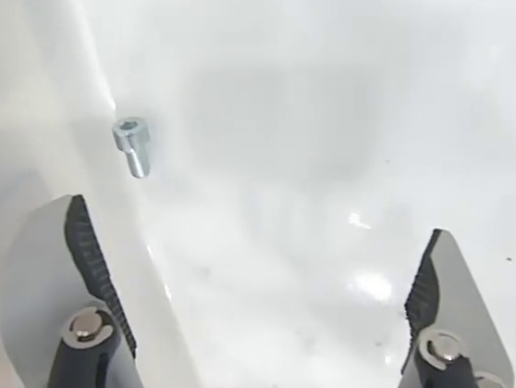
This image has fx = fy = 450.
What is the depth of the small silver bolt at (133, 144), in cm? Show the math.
True size ≈ 2.3 cm
Edges: (127, 117), (141, 178)
Apparent size = √((141 − 127)² + (178 − 117)²) = 63 px
Distance = focal length × true size / apparent size = 450 × 2.3 / 63 = 16.4 cm
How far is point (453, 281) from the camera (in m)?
0.108
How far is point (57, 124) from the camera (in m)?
0.171
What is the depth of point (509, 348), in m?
0.199
